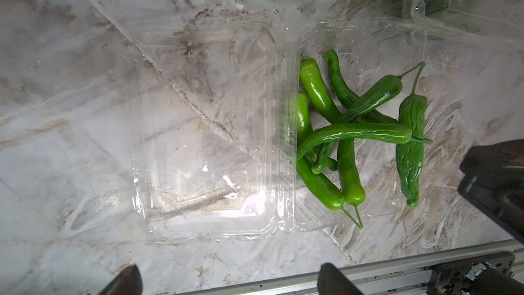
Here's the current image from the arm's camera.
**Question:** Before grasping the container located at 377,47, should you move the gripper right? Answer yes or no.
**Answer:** yes

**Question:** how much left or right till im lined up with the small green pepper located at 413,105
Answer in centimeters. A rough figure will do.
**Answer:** About 15cm to the right, I think.

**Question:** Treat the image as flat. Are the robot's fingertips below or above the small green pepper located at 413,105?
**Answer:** In the image, the robot's fingertips are below the small green pepper located at 413,105.

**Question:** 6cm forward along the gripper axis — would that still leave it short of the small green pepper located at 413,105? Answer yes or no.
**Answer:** yes

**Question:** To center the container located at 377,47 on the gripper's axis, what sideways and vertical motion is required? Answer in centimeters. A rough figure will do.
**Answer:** Go 17cm to the right and 7cm up.

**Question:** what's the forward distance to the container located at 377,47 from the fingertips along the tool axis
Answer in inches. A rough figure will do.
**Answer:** Roughly 8in.

